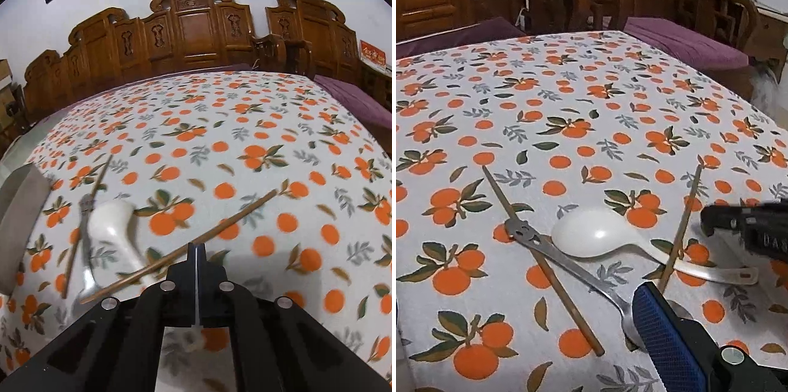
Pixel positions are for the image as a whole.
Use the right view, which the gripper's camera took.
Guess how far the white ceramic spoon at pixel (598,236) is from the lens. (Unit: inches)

10.0 inches.

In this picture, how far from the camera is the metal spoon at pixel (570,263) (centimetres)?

24.3 centimetres.

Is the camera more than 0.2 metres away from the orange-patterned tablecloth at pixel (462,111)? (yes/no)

Yes.

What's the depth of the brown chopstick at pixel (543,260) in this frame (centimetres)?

24.1 centimetres.

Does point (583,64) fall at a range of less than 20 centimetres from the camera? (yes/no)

No.

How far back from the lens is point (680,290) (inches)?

9.5 inches.

